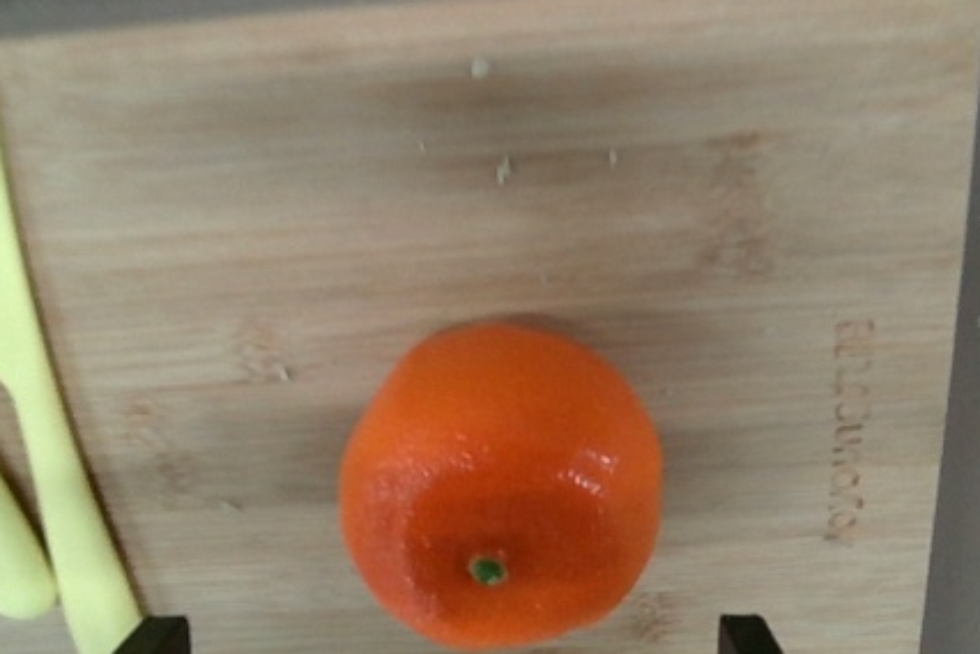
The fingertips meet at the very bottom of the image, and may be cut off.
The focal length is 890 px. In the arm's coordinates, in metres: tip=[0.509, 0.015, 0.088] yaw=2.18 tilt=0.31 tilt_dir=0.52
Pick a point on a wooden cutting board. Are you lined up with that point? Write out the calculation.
Wooden cutting board: at (707, 173)
Going straight down, the gripper lands at: (465, 559)
Error right in the picture: about 0.056 m
Error up in the picture: about 0.065 m
Picture right, in the arm's axes = (cos(yaw), sin(yaw)) = (cos(2.18), sin(2.18)) = (-0.572, 0.820)
Picture up, in the arm's axes = (-sin(yaw), cos(yaw)) = (-0.820, -0.572)
Move = error right * picture right + error up * picture up = 0.056 * (-0.572, 0.820) + 0.065 * (-0.820, -0.572) = (-0.085, 0.009) m
New position = tip + move = (0.509, 0.015) + (-0.085, 0.009) = (0.424, 0.024) m
Length of the move = sqrt((-0.085)^2 + 0.009^2) = 0.085 m
Lined up (within 0.02 m)? 0.085 >= 0.02, so no
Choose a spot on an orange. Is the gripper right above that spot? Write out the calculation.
Orange: at (502, 459)
Going straight down, the gripper lands at: (465, 559)
Error right in the picture: about 0.008 m
Error up in the picture: about 0.021 m
Picture right, in the arm's axes = (cos(yaw), sin(yaw)) = (cos(2.18), sin(2.18)) = (-0.572, 0.820)
Picture up, in the arm's axes = (-sin(yaw), cos(yaw)) = (-0.820, -0.572)
Move = error right * picture right + error up * picture up = 0.008 * (-0.572, 0.820) + 0.021 * (-0.820, -0.572) = (-0.022, -0.005) m
New position = tip + move = (0.509, 0.015) + (-0.022, -0.005) = (0.487, 0.010) m
Length of the move = sqrt((-0.022)^2 + (-0.005)^2) = 0.023 m
Lined up (within 0.02 m)? 0.023 >= 0.02, so no
